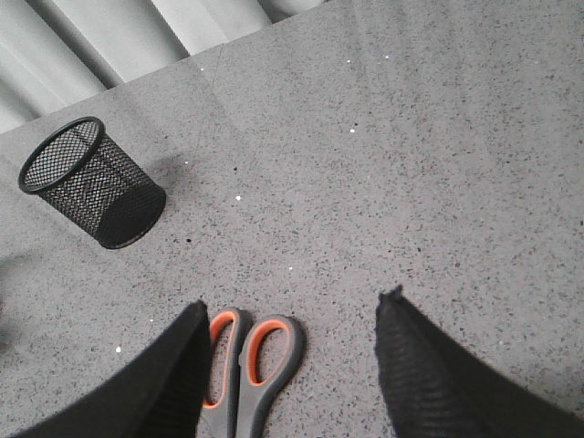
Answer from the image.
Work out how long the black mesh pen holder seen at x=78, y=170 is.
4.9 inches
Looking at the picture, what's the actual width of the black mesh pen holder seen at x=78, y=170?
3.1 inches
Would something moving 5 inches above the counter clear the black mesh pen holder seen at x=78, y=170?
yep
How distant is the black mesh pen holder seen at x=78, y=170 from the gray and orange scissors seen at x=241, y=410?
9.5 inches
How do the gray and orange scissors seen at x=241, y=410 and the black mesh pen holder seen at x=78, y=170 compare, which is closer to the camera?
the gray and orange scissors
